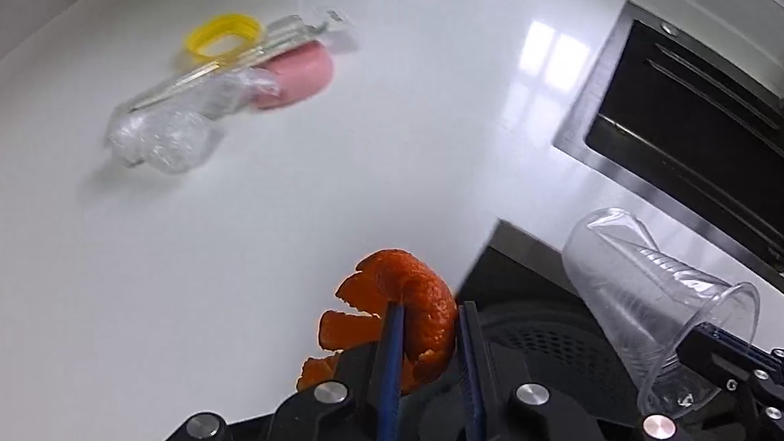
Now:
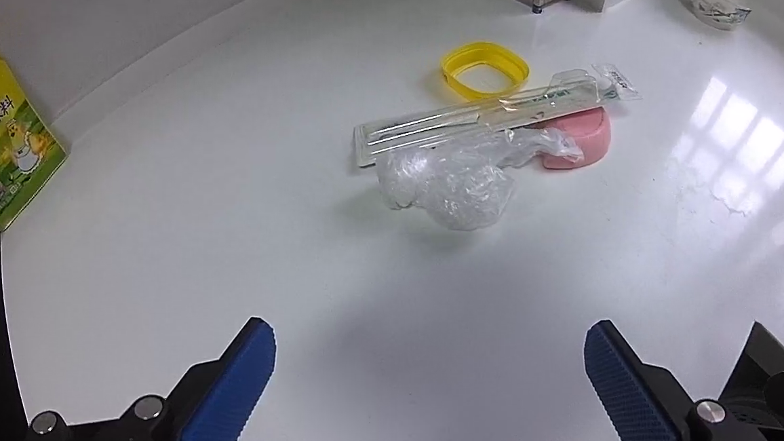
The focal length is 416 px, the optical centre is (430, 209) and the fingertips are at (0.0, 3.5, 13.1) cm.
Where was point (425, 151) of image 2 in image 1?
[146, 110]
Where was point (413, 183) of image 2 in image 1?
[131, 139]
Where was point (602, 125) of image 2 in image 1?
[315, 61]
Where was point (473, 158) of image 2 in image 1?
[175, 107]
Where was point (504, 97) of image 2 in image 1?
[233, 56]
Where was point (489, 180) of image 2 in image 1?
[182, 121]
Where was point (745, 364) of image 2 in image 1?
[495, 264]
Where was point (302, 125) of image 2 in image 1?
[79, 115]
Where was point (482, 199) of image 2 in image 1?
[178, 139]
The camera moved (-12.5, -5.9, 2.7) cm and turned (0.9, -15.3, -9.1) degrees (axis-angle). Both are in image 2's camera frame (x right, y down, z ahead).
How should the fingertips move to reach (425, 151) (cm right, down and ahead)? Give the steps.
In image 1: (146, 110)
Lens distortion: too large to triangulate
Depth by eye: about 27.1 cm
Right of the camera = (x - centre x) * depth / focal length = (425 - 430) * 27.1 / 416 = -0.3 cm
Down from the camera = (y - centre y) * depth / focal length = (151 - 209) * 27.1 / 416 = -3.8 cm
From the fingertips = (right, down, depth) - fingertips = (-0.3, -3.8, 27.1) - (0.0, 3.5, 13.1) = (-0.3, -7.3, 14.0) cm
Is that point where the fingertips would close? no
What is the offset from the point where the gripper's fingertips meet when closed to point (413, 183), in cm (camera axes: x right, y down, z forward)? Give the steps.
In image 1: (131, 139)
Lens distortion: too large to triangulate
Depth by eye: about 26.7 cm
Right of the camera = (x - centre x) * depth / focal length = (413 - 430) * 26.7 / 416 = -1.1 cm
Down from the camera = (y - centre y) * depth / focal length = (183 - 209) * 26.7 / 416 = -1.7 cm
From the fingertips = (right, down, depth) - fingertips = (-1.1, -1.7, 26.7) - (0.0, 3.5, 13.1) = (-1.1, -5.2, 13.6) cm
Is that point where the fingertips would close? no
